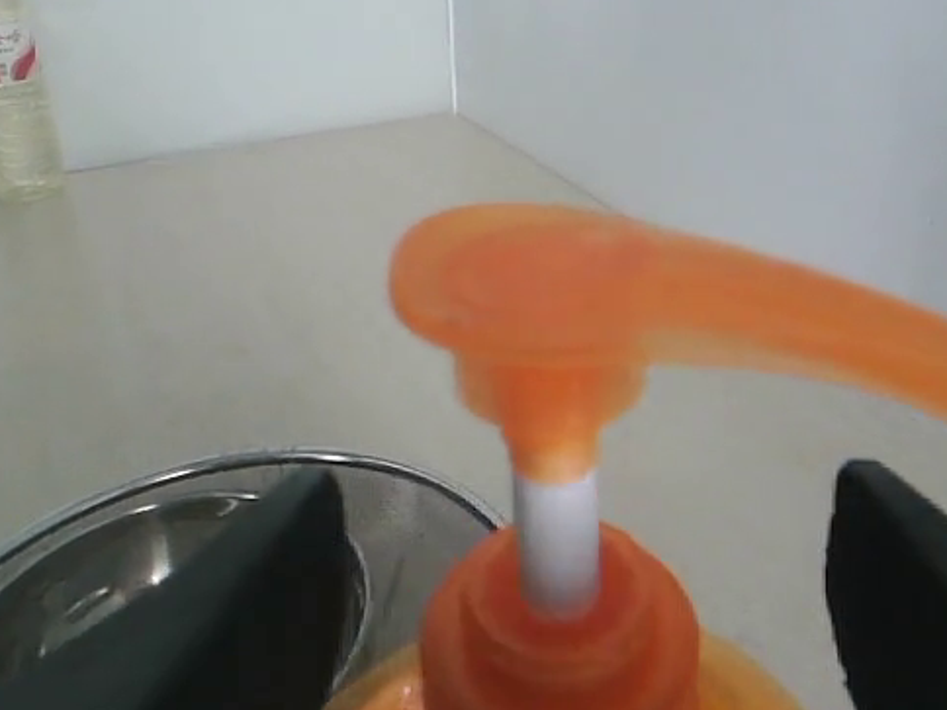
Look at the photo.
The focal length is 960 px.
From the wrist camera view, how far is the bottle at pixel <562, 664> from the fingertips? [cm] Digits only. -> 1.7
